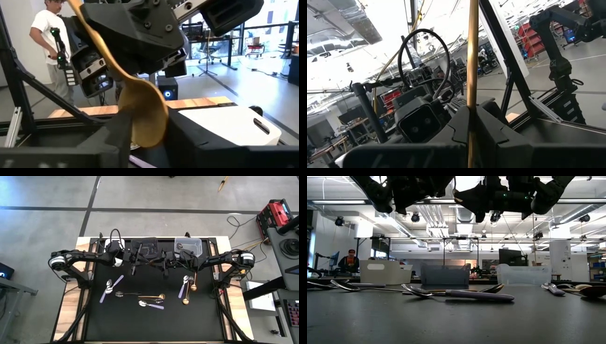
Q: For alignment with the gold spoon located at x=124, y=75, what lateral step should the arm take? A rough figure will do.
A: left by 16 mm
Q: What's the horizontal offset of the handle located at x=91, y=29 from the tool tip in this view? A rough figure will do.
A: left by 34 mm
